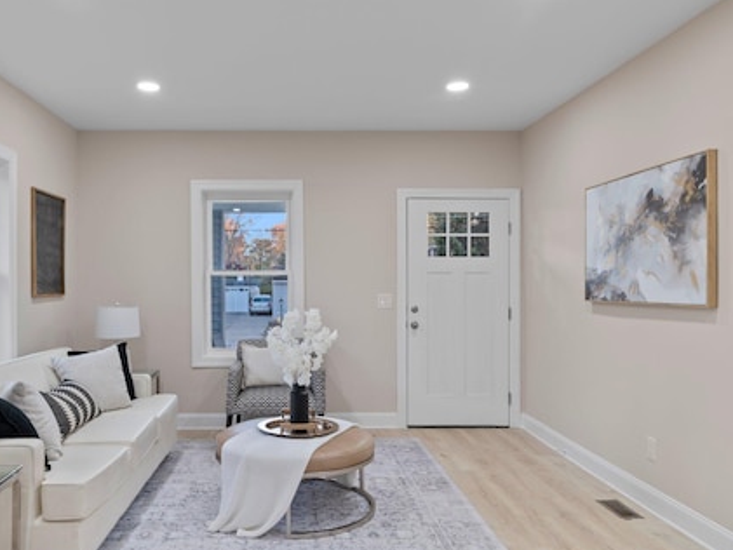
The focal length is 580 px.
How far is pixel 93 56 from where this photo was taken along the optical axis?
3.28 meters

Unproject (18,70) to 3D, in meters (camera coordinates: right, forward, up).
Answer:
(-2.16, 3.42, 1.27)

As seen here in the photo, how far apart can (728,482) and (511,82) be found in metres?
2.64

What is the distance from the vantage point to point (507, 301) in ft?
17.0

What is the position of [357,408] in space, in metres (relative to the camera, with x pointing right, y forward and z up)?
(-0.09, 5.00, -1.17)

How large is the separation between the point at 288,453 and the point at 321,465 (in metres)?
0.17

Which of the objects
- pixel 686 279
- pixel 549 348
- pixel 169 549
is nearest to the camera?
pixel 169 549

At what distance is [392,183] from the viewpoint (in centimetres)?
510

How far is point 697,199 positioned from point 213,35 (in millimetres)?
2602

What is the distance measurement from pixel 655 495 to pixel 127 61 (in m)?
3.91

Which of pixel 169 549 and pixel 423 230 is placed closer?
pixel 169 549

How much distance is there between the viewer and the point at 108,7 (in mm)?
2735

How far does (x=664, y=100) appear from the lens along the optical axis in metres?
3.37

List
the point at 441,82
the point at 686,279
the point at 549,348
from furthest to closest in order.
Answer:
the point at 549,348 > the point at 441,82 > the point at 686,279

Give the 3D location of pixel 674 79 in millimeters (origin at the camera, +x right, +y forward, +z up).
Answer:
(1596, 3291, 1019)

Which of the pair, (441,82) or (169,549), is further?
(441,82)

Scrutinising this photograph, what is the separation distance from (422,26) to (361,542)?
103 inches

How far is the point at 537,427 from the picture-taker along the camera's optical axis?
16.0 ft

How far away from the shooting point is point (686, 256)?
3.10 metres

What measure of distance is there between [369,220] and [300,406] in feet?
7.64

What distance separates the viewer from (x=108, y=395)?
349 cm

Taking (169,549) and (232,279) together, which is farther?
(232,279)

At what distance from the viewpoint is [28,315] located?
12.5 ft
